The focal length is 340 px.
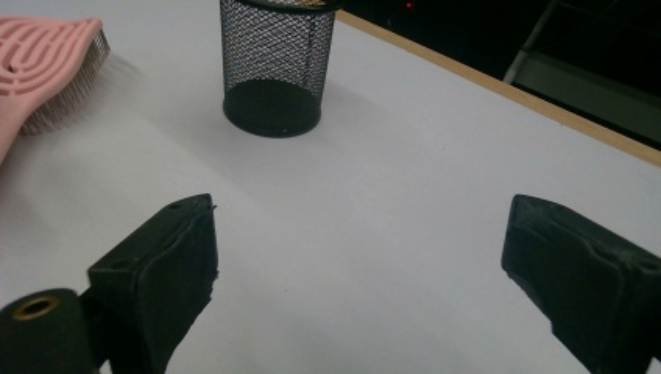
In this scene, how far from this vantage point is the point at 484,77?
1.549 ft

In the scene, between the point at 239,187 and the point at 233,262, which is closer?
the point at 233,262

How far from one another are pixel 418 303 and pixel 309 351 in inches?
2.59

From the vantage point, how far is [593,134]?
404 millimetres

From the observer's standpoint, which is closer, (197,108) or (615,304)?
(615,304)

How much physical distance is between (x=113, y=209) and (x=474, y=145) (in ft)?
0.94

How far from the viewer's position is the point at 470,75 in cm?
46.7

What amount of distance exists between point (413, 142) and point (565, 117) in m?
0.26

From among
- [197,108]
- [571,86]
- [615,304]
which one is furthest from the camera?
[571,86]

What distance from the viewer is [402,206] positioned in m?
0.24

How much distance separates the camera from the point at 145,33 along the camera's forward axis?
35.2cm

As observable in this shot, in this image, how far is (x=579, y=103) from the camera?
1443 millimetres

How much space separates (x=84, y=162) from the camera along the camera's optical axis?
0.21 meters

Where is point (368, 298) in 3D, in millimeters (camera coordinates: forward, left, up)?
(183, -21, -60)

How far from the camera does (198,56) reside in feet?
1.11

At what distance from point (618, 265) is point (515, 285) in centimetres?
16.1

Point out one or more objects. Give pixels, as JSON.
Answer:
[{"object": "black mesh cup", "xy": [275, 66]}]

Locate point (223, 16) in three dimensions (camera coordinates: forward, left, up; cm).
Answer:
(22.1, 6.9, 11.3)
